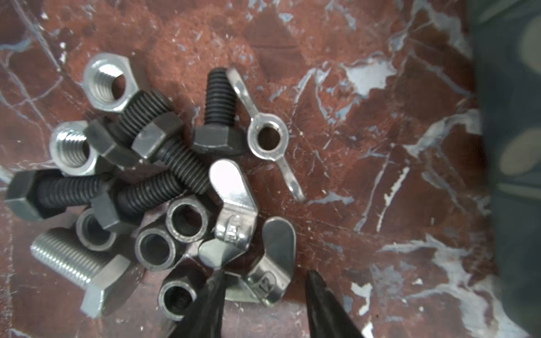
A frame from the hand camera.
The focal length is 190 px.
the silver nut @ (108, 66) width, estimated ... 1.0 inches
